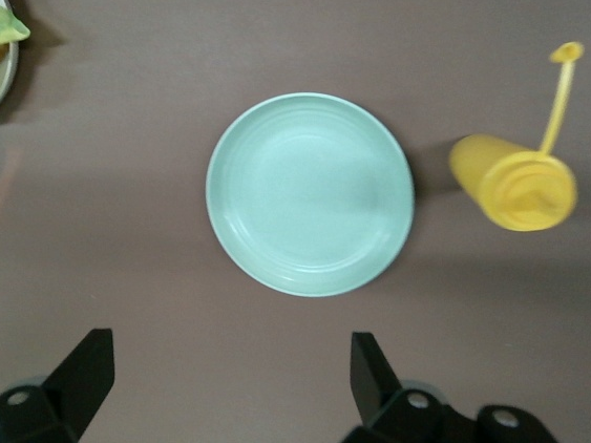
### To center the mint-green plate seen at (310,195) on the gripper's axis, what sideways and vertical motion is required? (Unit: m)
0.060 right, 0.028 up

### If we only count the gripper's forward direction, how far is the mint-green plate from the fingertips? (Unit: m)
0.246

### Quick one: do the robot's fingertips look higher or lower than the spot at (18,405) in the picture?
higher

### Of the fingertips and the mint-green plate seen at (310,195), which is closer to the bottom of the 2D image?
the fingertips

